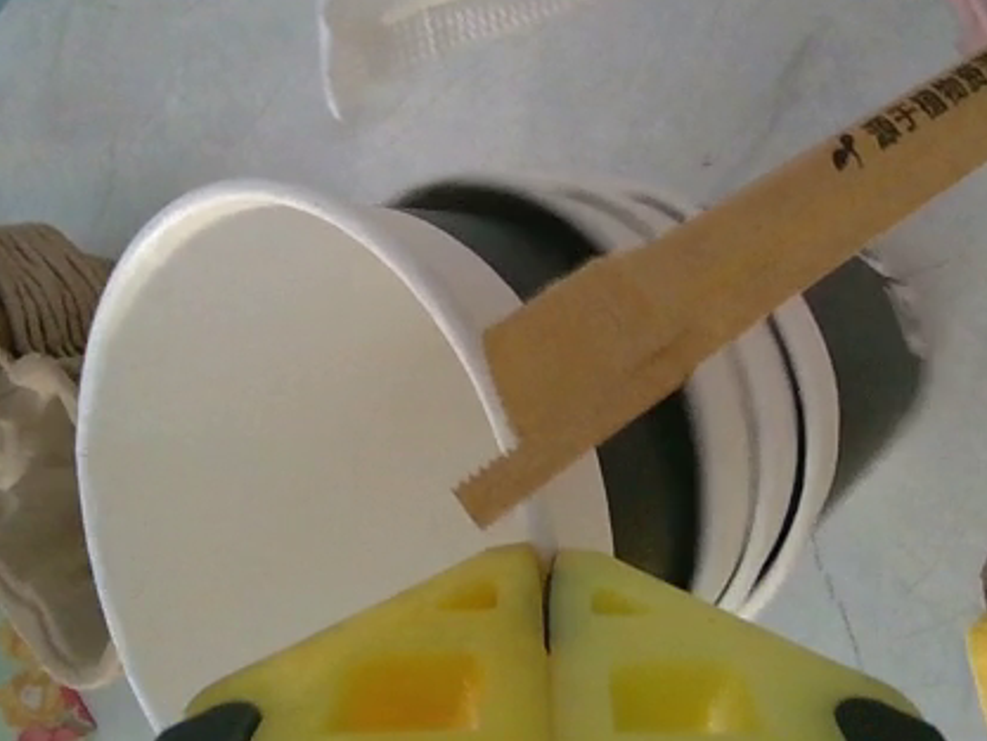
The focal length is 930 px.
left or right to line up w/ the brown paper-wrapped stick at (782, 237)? right
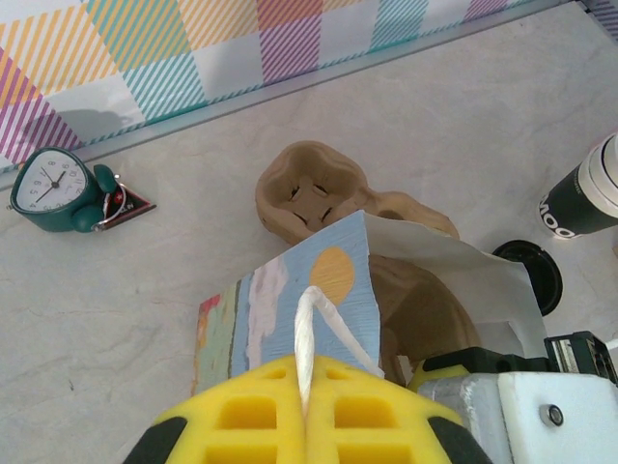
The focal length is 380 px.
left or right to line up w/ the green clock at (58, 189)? left
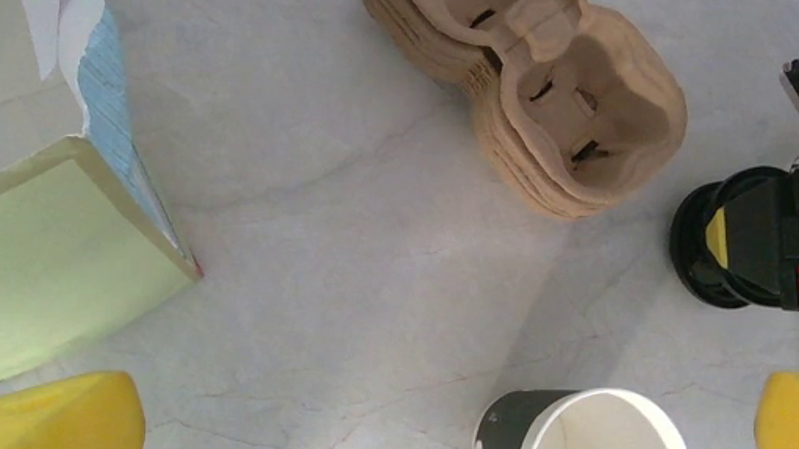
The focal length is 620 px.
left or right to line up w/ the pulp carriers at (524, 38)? right
